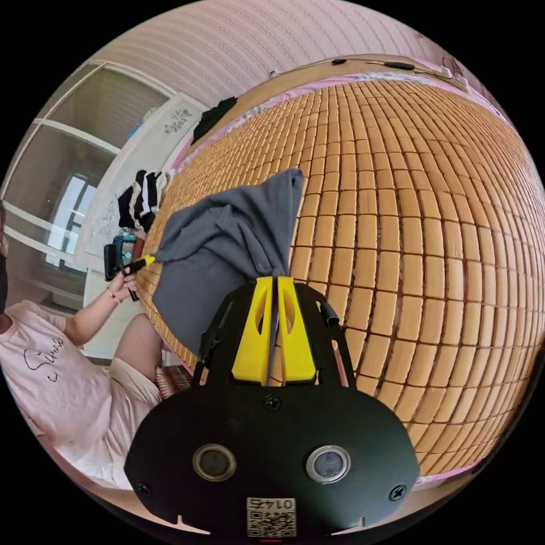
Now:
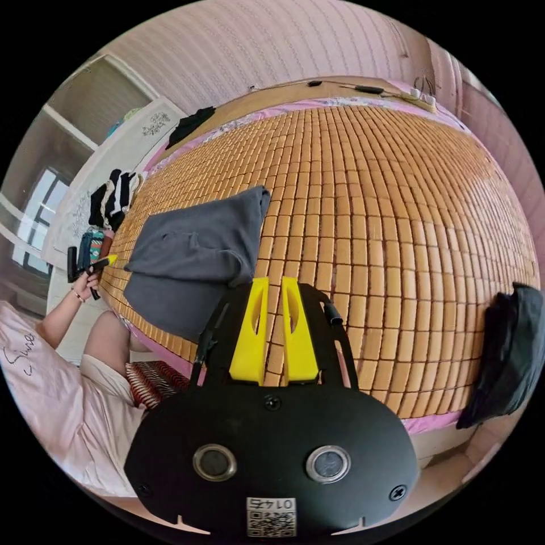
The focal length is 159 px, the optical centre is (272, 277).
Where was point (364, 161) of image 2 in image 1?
[421, 140]
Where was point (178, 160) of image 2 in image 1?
[202, 154]
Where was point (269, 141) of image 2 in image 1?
[298, 120]
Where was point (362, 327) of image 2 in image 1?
[420, 384]
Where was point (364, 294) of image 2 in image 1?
[432, 341]
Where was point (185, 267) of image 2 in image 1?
[206, 279]
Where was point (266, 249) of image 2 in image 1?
[302, 264]
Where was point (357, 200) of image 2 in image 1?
[426, 195]
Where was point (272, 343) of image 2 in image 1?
hidden
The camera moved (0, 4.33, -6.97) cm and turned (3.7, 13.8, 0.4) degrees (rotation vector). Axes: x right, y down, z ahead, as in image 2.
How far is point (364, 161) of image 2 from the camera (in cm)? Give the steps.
Match in image 1: (421, 140)
Lens distortion: too large to triangulate
Estimated depth ≈ 25.5 cm
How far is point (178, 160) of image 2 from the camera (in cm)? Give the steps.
Match in image 1: (202, 154)
Lens distortion: too large to triangulate
Estimated depth ≈ 63.7 cm
